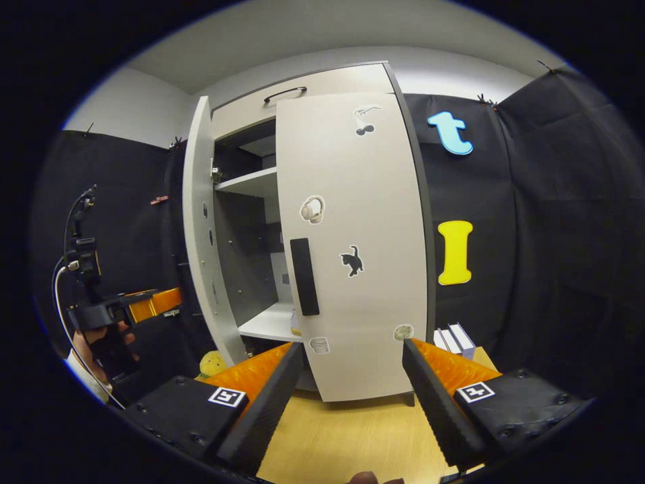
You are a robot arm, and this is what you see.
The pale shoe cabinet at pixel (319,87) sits 41.3 centimeters from the camera.
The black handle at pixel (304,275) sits 37.5 centimeters from the camera.
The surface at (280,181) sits 38.0 centimeters from the camera.
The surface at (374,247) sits 37.5 centimeters from the camera.
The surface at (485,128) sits 77.7 centimeters from the camera.
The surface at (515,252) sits 77.6 centimeters from the camera.
